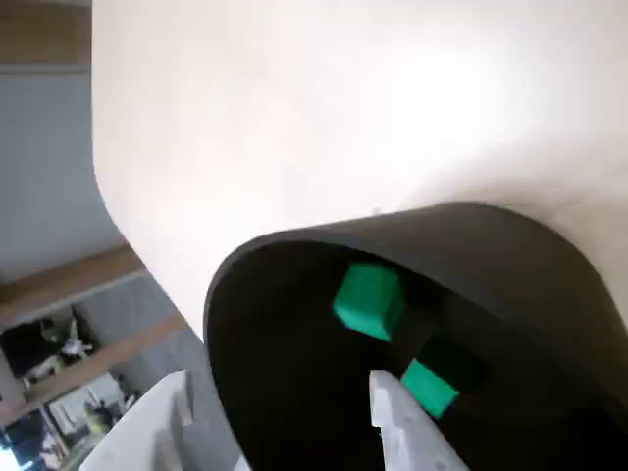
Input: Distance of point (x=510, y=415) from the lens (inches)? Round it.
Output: 6 inches
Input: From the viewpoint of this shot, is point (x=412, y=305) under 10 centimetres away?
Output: no
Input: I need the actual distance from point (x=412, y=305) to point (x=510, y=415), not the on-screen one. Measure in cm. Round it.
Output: 6 centimetres
